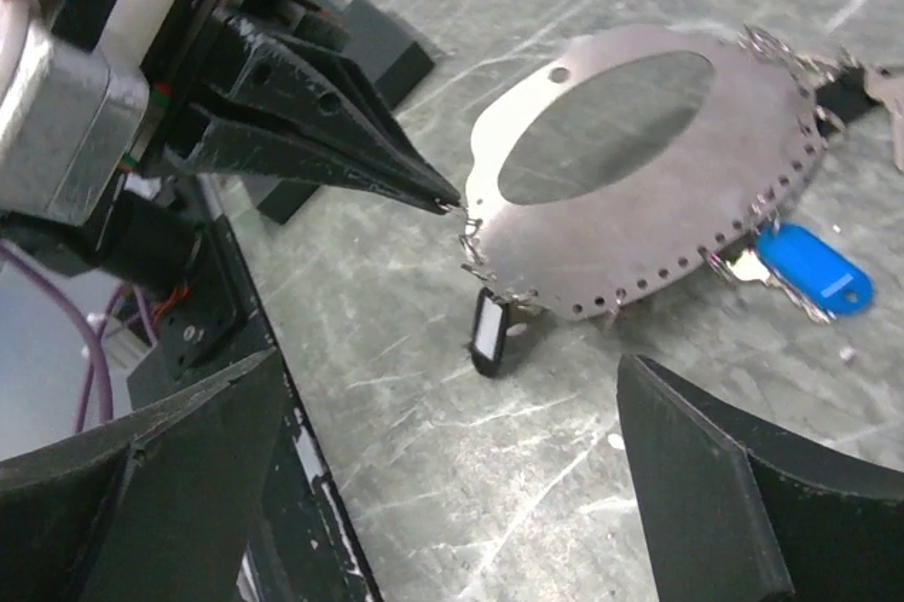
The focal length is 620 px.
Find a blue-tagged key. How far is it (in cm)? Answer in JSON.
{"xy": [802, 258], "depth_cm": 24.5}
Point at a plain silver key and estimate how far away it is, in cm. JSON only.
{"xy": [901, 86], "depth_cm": 25.9}
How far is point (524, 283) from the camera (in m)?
0.269
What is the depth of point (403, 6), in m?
0.474
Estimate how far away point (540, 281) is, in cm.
26.8
